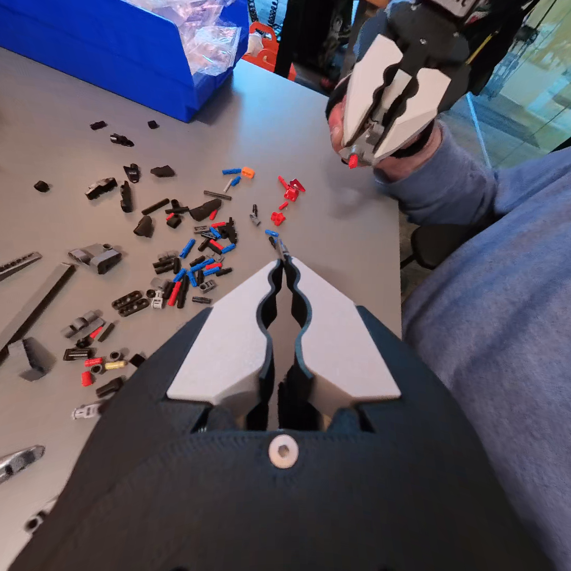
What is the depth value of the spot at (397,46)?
About 18.6 centimetres
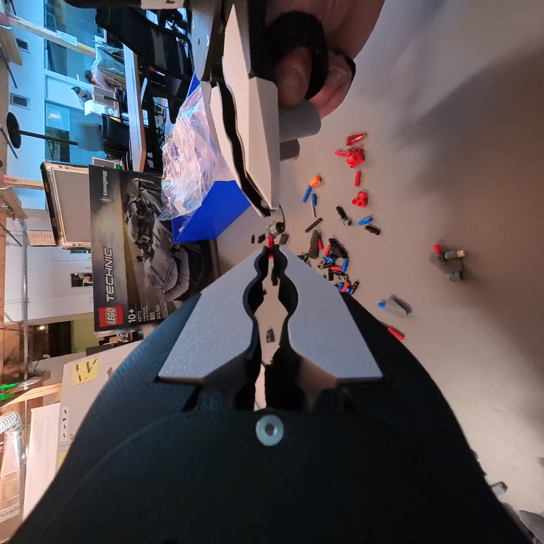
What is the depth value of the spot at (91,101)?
About 391.8 centimetres
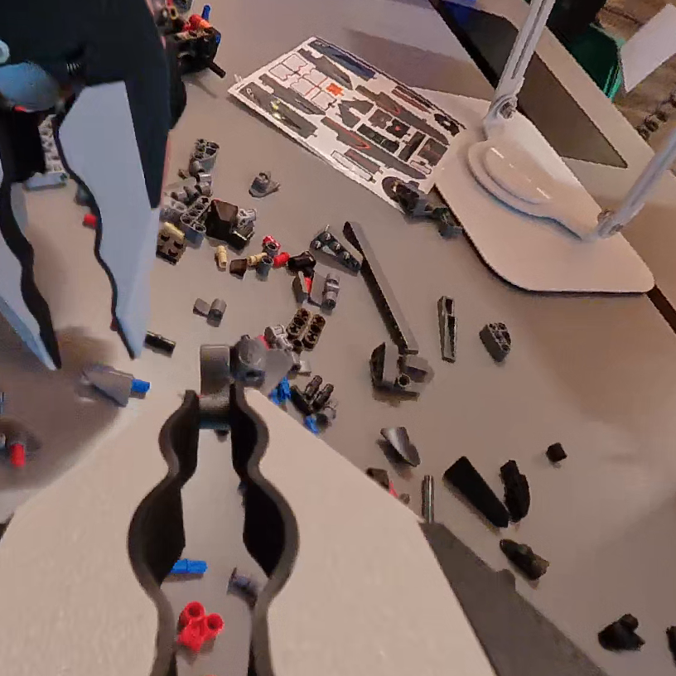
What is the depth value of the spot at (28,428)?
About 24.6 centimetres
